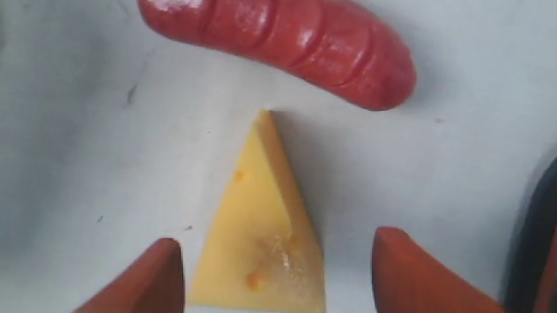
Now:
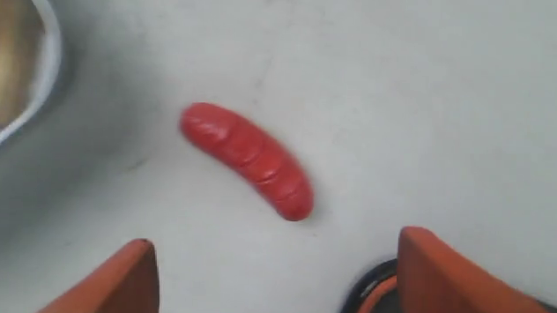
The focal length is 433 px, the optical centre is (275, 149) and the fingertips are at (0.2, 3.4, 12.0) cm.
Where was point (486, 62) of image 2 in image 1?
out of view
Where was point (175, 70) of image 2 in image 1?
out of view
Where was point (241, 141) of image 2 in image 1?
[232, 4]
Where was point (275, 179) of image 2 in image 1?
[321, 48]
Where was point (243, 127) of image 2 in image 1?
out of view
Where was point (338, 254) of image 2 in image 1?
[490, 142]
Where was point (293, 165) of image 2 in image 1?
[346, 10]
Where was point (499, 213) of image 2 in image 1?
out of view
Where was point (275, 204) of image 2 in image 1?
[340, 93]
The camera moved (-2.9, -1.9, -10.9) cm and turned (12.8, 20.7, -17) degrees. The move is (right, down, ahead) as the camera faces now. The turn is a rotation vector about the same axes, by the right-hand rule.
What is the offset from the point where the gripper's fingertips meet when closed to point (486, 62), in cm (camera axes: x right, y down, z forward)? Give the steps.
Match in image 1: out of view, so can't triangulate
Depth by eye ≈ 27.4 cm
Right of the camera ≈ 13.2 cm
Down from the camera ≈ -5.4 cm
From the fingertips = (right, down, depth) - fingertips = (13.2, -5.4, 27.4) - (0.2, 3.4, 12.0) = (13.0, -8.8, 15.4) cm
Between the fingers? no
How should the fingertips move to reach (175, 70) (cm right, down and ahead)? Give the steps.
Match in image 1: out of view, so can't triangulate
Depth by eye ≈ 24.8 cm
Right of the camera = (x - centre x) × depth / focal length = (175 - 275) × 24.8 / 433 = -5.7 cm
Down from the camera = (y - centre y) × depth / focal length = (70 - 149) × 24.8 / 433 = -4.5 cm
From the fingertips = (right, down, depth) - fingertips = (-5.7, -4.5, 24.8) - (0.2, 3.4, 12.0) = (-5.9, -7.9, 12.8) cm
Between the fingers? no
